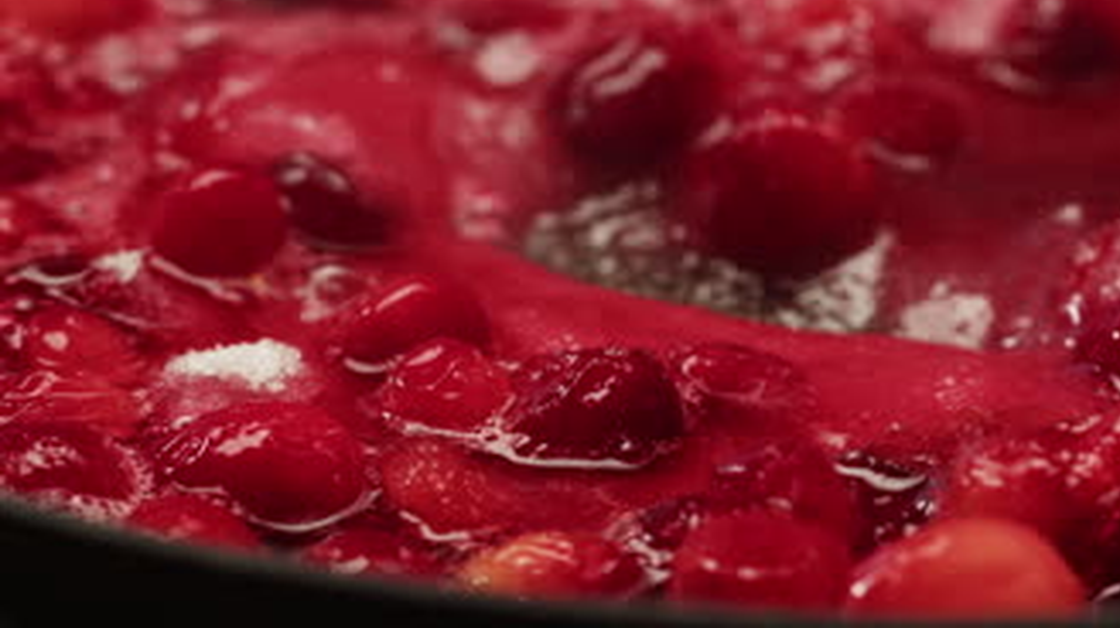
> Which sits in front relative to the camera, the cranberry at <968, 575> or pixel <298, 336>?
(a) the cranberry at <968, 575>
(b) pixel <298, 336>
a
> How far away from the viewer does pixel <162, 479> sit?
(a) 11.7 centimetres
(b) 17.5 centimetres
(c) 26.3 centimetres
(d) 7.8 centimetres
c
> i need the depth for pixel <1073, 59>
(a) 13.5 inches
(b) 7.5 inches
a
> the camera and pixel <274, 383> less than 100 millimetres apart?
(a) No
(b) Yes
a
